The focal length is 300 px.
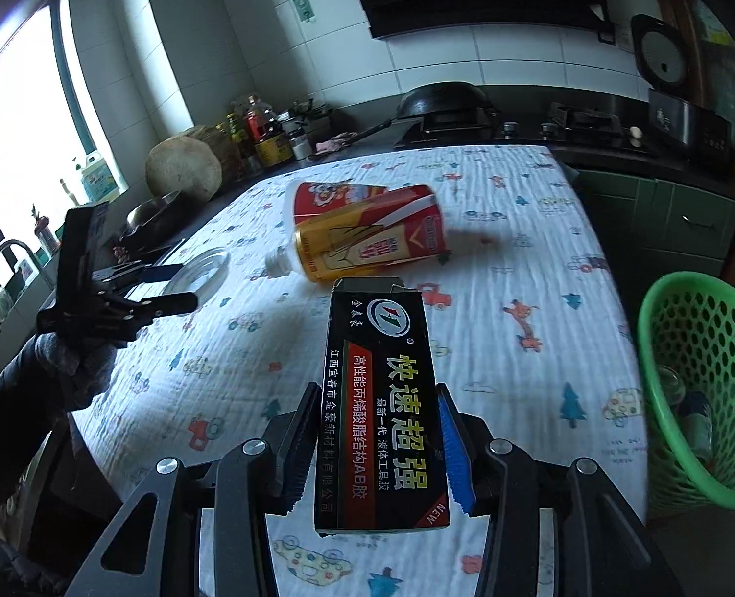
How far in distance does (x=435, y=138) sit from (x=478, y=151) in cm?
24.3

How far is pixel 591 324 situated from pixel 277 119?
3.595 feet

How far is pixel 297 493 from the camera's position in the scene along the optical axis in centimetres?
7.2

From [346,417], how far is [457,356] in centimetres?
12.5

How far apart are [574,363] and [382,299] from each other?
146 millimetres

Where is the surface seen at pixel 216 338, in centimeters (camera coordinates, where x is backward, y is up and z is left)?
(-29.9, -4.2, 16.6)

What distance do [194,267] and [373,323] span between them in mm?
266

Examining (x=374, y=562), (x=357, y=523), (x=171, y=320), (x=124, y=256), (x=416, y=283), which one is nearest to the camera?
(x=357, y=523)

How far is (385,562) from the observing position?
11.3cm

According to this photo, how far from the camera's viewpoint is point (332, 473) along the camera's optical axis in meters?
0.085

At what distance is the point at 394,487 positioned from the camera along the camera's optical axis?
0.271 feet

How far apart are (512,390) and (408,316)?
0.101m

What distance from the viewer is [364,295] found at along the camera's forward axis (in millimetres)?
133

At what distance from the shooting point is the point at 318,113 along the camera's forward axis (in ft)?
3.163

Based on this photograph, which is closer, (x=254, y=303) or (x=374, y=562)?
(x=374, y=562)

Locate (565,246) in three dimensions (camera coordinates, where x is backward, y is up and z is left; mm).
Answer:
(-256, 56, -201)

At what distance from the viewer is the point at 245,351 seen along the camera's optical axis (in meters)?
0.269

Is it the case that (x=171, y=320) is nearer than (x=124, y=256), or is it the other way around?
(x=171, y=320)

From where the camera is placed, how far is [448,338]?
0.712ft

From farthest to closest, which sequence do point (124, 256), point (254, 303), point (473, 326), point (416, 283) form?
point (124, 256), point (254, 303), point (416, 283), point (473, 326)

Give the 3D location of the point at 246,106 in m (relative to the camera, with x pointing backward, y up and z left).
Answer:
(-0.999, 0.810, 0.508)

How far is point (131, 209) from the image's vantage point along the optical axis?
87.0cm

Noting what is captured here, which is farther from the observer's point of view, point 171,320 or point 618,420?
point 171,320
